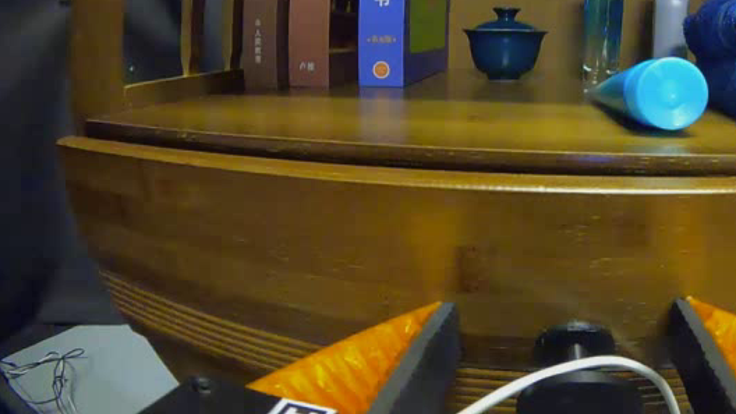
camera depth of the blue tube located at (657, 94): 14.5 cm
the spot at pixel (498, 115) rearward offset from the spot at pixel (685, 223): 9.4 cm
measured distance the blue tube located at (657, 94) to the small blue lidded cup located at (505, 43): 22.5 cm
